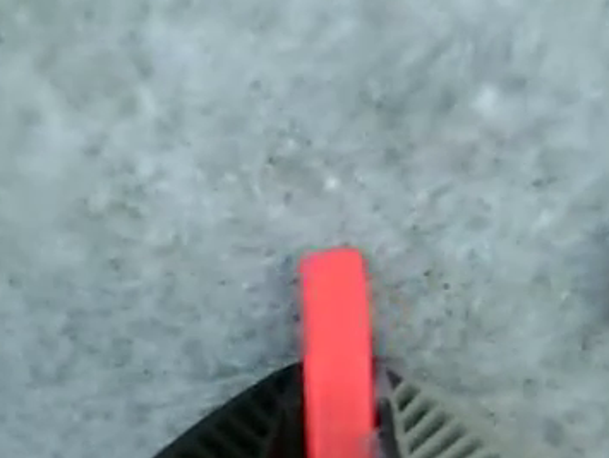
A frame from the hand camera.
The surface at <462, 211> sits 9.9 cm from the camera.
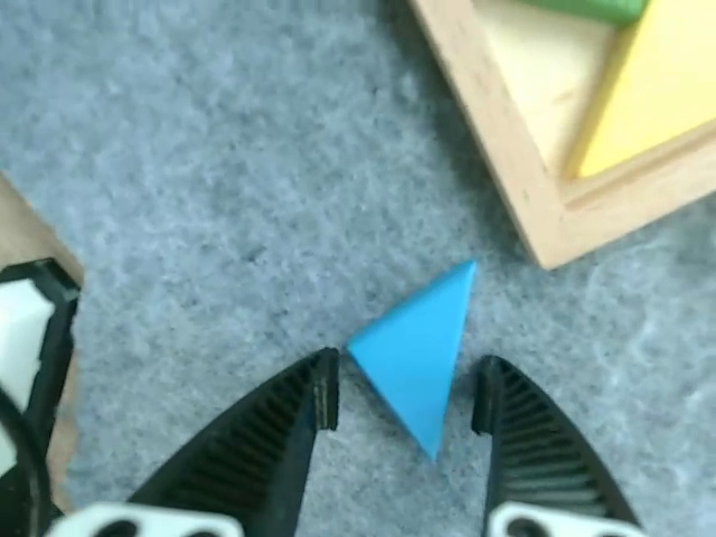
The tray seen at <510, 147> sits 10.0 cm from the camera.
